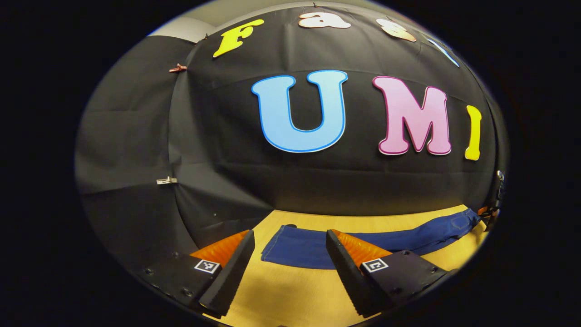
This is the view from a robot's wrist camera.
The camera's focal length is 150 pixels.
Operator: Looking at this photo, what's the depth of the surface at (301,104)? (in millimetres)
Robot: 432mm.
Operator: Could you estimate how far the surface at (269,199) is from the camera? (in millimetres)
Robot: 630mm.
Operator: How far away does the surface at (217,259) sit from the point where this was shot? (in millimetres)
Robot: 81mm.
Operator: Would you say the surface at (303,152) is behind the black cloth wall at (226,158), depth-wise, from the camera's view?
Robot: No.
